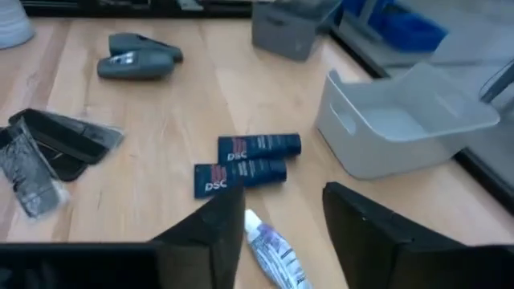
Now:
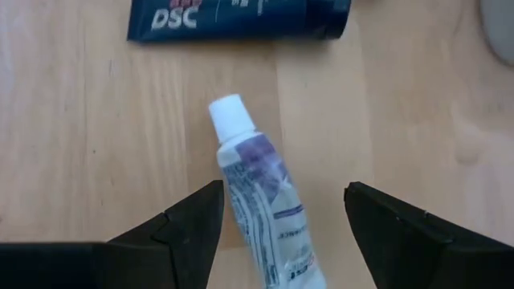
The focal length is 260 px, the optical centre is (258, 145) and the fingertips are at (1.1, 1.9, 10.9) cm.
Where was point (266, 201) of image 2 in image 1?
[275, 251]
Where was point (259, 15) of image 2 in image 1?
[252, 178]
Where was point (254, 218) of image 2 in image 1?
[272, 264]
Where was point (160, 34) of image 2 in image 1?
[209, 192]
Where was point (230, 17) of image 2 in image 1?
[240, 180]
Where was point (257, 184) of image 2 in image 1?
[269, 244]
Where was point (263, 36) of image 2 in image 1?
[254, 185]
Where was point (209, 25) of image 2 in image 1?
[232, 185]
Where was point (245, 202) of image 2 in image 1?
[266, 254]
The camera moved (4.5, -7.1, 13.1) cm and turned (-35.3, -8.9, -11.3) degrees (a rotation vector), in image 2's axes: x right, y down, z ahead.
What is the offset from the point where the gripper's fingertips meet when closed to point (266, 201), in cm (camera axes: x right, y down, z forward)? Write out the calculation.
In image 1: (275, 251)
Lens distortion: small
With the camera's turn undone = (275, 251) rotated by (35.3, 8.9, 11.3) degrees = (311, 91)
Shift in y = 91 - 201 = -110 px
Pixels from centre = 91 - 145 = -54 px
Depth = (focal length · move down - pixels from centre · move ahead) / shift = (260 · (-7.1) - (-54) · 13.1) / (-110) = (-1846 - (-707.4)) / (-110) = -1138.6 / (-110) = 10.4 cm
Right of the camera = (x - centre x) · depth / focal length = (266 - 258) · 10.4 / 260 = 0.3 cm
Down from the camera = (y - centre y) · depth / focal length = (201 - 145) · 10.4 / 260 = 2.2 cm
From the fingertips = (right, down, depth) - fingertips = (0.3, 2.2, 10.4) - (1.1, 1.9, 10.9) = (-0.8, 0.3, -0.5) cm
Would the fingertips close on that exact spot? yes
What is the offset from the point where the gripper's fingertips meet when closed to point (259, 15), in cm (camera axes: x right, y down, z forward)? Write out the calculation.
In image 1: (252, 178)
Lens distortion: small
With the camera's turn undone = (252, 178) rotated by (35.3, 8.9, 11.3) degrees = (306, 9)
Shift in x = 306 - 259 = 47 px
Pixels from centre = 306 - 258 = 48 px
Depth = (focal length · move right - pixels from centre · move ahead) / shift = (260 · 4.5 - 48 · 13.1) / 47 = (1170 - 628.8) / 47 = 541.2 / 47 = 11.5 cm
Right of the camera = (x - centre x) · depth / focal length = (259 - 258) · 11.5 / 260 = 0.0 cm
Down from the camera = (y - centre y) · depth / focal length = (15 - 145) · 11.5 / 260 = -5.8 cm
From the fingertips = (right, down, depth) - fingertips = (0.0, -5.8, 11.5) - (1.1, 1.9, 10.9) = (-1.1, -7.7, 0.6) cm
Would the fingertips close on that exact spot? no
